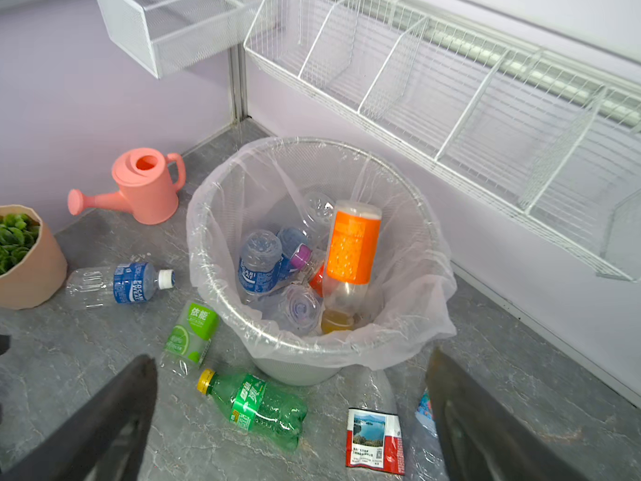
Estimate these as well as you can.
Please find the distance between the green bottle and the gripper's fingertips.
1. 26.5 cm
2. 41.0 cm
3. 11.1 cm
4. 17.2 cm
2.

